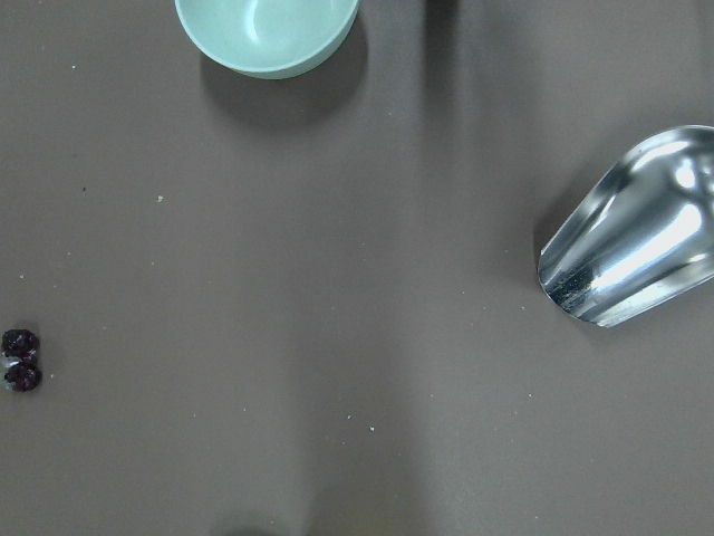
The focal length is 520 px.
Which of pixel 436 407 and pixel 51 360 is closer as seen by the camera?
pixel 436 407

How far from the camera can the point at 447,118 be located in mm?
386

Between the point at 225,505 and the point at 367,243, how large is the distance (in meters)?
0.23

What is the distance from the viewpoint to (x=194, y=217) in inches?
16.18

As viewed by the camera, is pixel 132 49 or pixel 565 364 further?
pixel 132 49

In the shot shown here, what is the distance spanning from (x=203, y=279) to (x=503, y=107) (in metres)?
0.26

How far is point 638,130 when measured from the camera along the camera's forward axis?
366mm

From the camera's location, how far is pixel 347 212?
1.293 ft

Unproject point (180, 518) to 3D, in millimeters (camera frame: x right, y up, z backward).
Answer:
(-140, -198, -405)

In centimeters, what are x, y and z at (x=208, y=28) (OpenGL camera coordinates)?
(-10.9, 17.3, -37.5)

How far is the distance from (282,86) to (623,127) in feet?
0.83

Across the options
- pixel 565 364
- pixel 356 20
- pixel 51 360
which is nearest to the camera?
pixel 565 364

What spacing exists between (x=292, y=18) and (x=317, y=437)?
0.32m

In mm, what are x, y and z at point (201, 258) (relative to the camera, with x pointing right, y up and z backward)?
(-125, 6, -409)

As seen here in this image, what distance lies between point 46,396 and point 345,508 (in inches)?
10.27

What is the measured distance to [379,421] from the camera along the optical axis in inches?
15.18

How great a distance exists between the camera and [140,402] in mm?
412

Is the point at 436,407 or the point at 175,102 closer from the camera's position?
the point at 436,407

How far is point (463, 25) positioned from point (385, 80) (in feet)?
0.23

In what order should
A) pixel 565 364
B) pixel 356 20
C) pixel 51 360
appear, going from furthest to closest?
1. pixel 51 360
2. pixel 356 20
3. pixel 565 364

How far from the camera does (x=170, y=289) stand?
16.21 inches

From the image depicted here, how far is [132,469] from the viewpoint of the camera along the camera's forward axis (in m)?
0.41

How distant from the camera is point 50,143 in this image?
431 mm
